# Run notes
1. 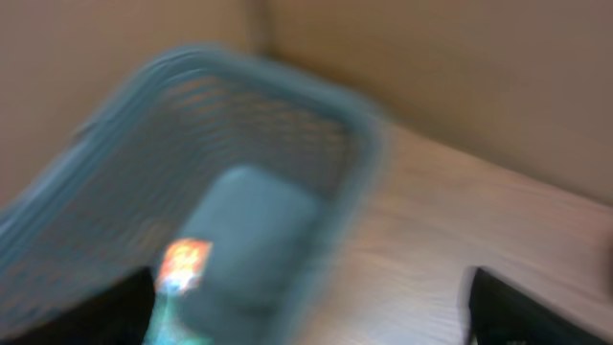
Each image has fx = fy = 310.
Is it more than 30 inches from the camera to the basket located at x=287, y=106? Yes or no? No.
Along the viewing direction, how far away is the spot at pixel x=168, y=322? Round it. 18 inches.
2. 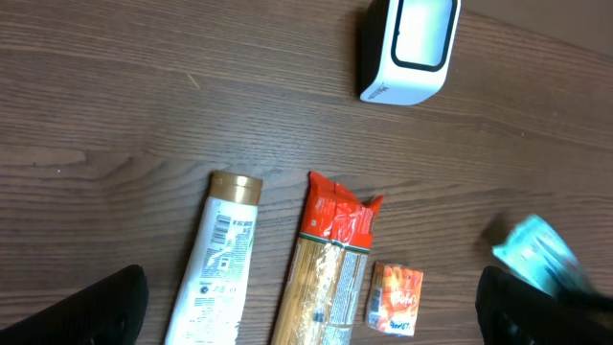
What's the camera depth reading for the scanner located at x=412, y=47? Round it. 13 inches.
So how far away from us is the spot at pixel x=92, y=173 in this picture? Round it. 11 inches.
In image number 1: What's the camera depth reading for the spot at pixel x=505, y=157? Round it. 23 inches.
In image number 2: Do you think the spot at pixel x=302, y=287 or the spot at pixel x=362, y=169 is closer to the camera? The spot at pixel x=302, y=287.
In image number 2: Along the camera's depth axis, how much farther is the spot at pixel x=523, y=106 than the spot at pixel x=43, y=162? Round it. 8 inches.
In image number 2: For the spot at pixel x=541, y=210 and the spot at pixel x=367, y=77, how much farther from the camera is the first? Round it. 5 inches.
